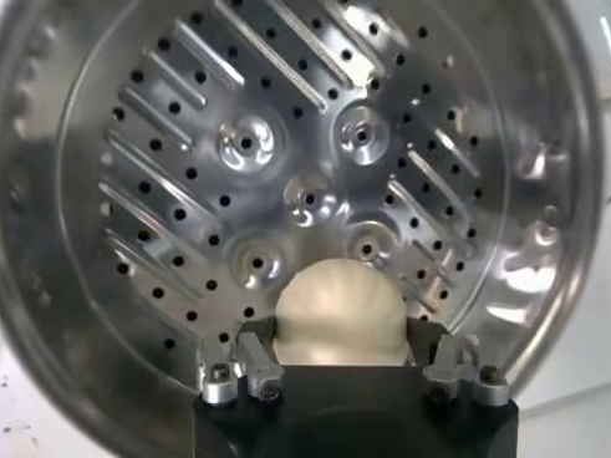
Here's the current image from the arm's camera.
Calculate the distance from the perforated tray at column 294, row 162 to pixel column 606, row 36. 42.1 centimetres
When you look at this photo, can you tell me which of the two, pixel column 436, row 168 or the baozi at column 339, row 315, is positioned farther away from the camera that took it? pixel column 436, row 168
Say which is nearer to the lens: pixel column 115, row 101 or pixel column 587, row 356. pixel column 115, row 101
